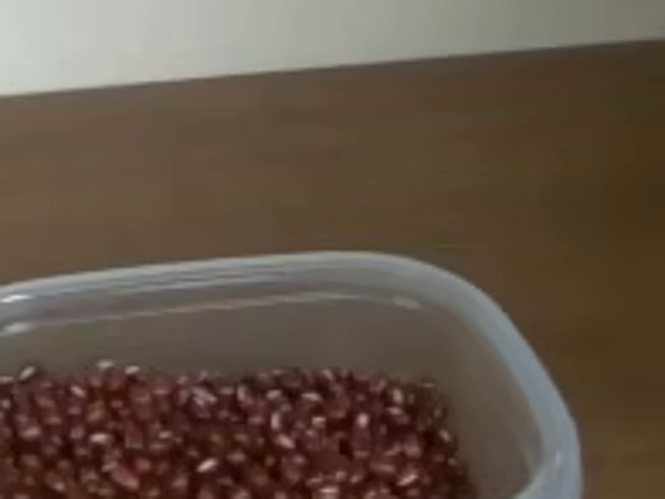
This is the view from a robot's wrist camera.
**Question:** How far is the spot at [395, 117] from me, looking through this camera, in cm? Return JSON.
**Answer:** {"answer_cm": 59.3}

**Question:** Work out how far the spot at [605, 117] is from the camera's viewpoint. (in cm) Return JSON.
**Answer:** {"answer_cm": 60.1}

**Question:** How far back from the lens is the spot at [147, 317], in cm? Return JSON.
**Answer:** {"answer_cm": 31.4}

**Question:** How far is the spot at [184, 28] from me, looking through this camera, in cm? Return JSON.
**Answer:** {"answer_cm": 61.2}

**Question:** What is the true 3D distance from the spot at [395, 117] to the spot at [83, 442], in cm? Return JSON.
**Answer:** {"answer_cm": 34.4}

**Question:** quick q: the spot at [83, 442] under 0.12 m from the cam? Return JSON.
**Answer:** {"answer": false}

